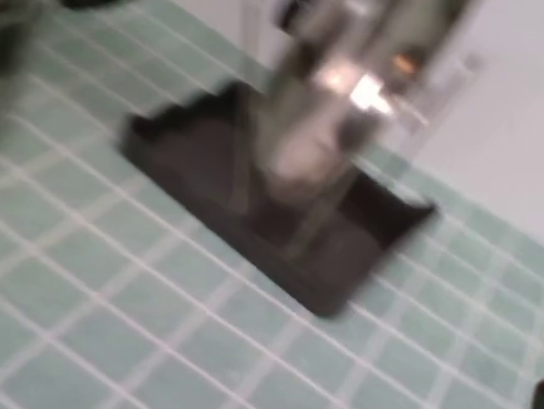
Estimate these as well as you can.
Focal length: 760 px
> Need to know the nearer one: pixel (21,285) or pixel (184,253).
pixel (21,285)
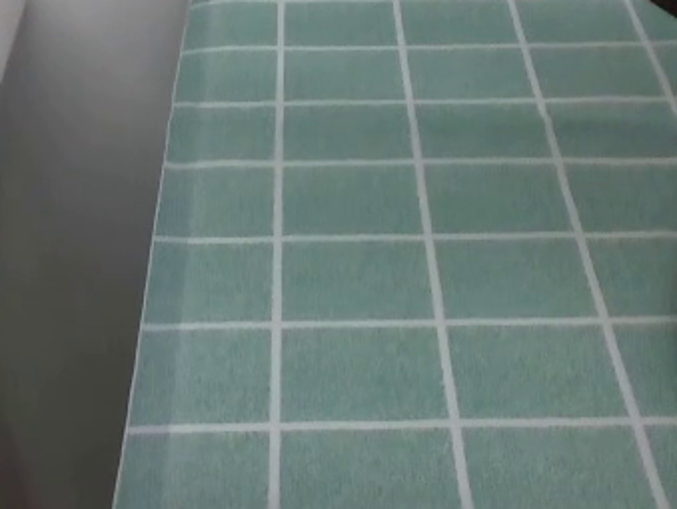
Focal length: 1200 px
> Need to know the nearer one: pixel (344,72) or pixel (24,54).
pixel (344,72)
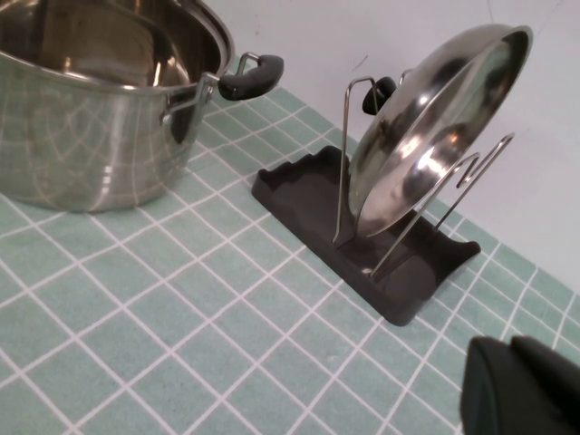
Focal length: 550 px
> Need to know the nearer one: pixel (401,133) or pixel (524,74).
pixel (401,133)
